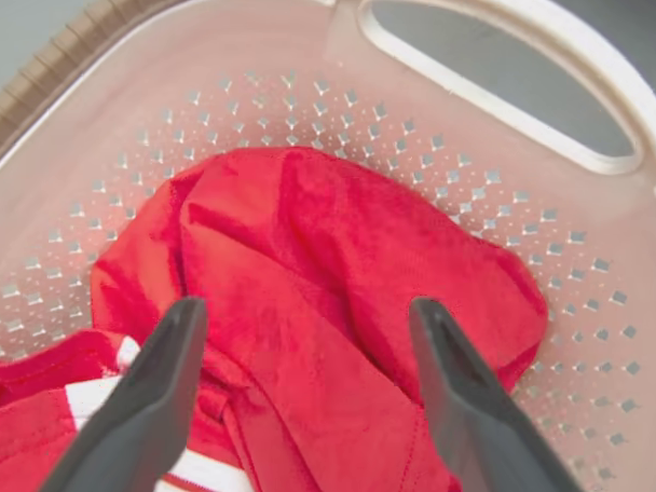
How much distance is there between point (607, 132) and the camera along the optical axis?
1.033 ft

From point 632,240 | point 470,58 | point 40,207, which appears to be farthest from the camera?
point 470,58

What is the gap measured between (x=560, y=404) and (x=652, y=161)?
0.323ft

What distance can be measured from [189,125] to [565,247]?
161 millimetres

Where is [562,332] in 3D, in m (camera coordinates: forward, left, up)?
(0.209, -0.094, -0.035)

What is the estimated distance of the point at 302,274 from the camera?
0.21 metres

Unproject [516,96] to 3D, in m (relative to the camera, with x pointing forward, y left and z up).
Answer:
(0.326, -0.115, 0.091)

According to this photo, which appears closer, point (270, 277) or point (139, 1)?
point (139, 1)

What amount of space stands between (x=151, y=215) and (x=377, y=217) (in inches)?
3.78

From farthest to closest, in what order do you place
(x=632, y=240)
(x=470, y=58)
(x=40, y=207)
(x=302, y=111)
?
(x=470, y=58)
(x=302, y=111)
(x=40, y=207)
(x=632, y=240)

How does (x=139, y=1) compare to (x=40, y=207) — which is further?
(x=40, y=207)

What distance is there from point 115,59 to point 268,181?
71 millimetres

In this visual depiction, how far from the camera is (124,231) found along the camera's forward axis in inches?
9.18

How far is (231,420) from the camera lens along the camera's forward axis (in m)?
0.18

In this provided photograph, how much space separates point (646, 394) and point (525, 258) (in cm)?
7.4

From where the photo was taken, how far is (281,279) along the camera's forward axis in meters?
0.20

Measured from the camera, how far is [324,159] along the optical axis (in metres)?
0.23

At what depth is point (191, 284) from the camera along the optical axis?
20.7 cm

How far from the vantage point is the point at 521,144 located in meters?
0.18

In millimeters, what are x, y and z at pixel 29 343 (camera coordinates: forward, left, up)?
(229, 132, -43)

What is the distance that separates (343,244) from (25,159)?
4.56 inches

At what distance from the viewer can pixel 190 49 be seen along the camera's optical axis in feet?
0.64

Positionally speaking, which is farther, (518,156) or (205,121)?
(205,121)
